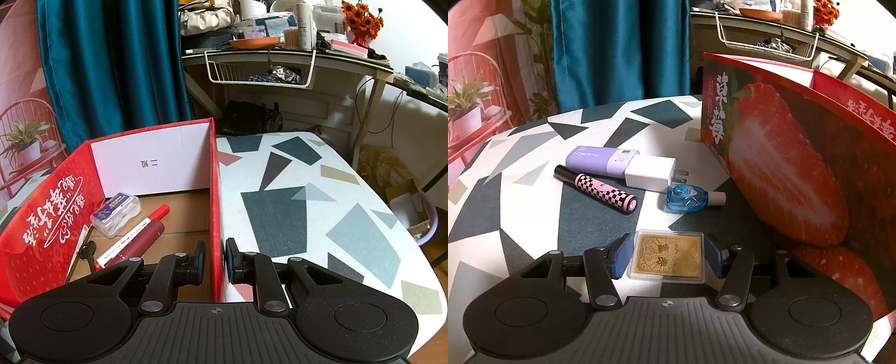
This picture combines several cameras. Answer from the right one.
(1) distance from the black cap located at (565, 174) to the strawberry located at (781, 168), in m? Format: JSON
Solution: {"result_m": 0.229}
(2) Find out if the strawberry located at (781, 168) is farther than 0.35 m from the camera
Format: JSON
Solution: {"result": false}
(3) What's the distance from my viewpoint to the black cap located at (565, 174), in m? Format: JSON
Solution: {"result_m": 0.231}
